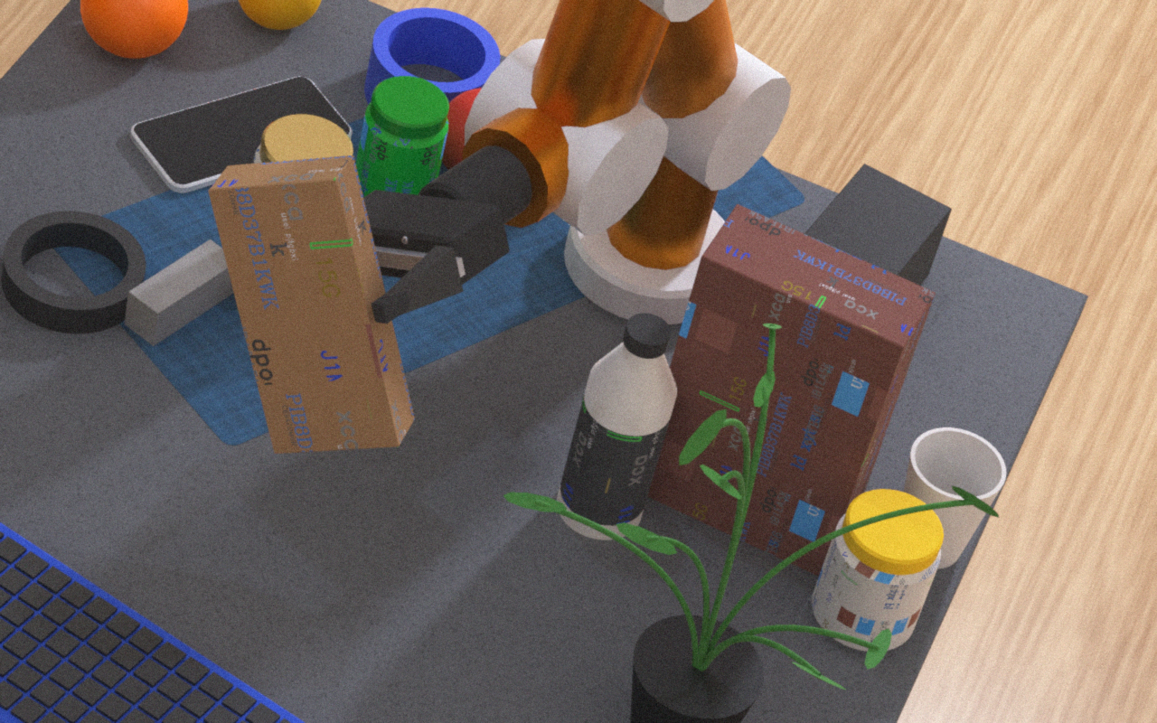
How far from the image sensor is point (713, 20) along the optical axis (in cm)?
236.1

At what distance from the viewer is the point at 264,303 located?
7.230ft

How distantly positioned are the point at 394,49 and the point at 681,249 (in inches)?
12.12

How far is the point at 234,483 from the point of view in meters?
2.397

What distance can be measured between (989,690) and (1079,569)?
19.6cm

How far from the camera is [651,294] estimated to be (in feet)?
8.394

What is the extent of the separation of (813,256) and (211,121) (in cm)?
54.8

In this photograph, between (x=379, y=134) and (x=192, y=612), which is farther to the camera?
(x=379, y=134)

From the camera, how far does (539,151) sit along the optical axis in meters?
2.332

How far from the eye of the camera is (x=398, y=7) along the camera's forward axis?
379.4 centimetres

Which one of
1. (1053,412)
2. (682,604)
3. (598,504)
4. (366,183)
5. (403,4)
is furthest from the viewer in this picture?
(403,4)

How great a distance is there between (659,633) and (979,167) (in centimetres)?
160.9

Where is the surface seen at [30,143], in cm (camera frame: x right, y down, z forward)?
(-40.7, -16.2, 259.8)

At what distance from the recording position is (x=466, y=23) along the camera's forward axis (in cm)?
271.3

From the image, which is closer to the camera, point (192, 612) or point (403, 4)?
point (192, 612)

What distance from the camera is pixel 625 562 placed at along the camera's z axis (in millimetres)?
2412

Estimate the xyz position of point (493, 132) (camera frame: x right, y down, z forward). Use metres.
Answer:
(-0.057, -0.153, 2.341)
